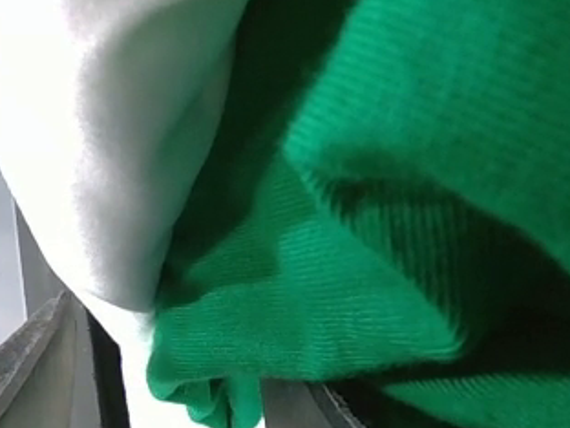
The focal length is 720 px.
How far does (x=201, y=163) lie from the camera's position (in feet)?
0.35

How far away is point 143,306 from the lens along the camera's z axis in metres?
0.12

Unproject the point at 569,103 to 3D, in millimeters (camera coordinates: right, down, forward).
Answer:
(21, -8, 56)

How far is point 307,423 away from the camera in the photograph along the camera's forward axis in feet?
0.32

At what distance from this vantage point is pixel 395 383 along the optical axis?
3.83 inches

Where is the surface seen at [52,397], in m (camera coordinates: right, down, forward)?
(-0.039, 0.031, 0.115)

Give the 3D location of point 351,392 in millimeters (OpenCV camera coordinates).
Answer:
(9, 24, 99)

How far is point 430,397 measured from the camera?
96 millimetres

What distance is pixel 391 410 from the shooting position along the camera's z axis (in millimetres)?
94

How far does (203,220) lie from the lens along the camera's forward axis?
0.364 feet

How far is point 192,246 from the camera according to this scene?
11.4cm

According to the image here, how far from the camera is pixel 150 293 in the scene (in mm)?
123
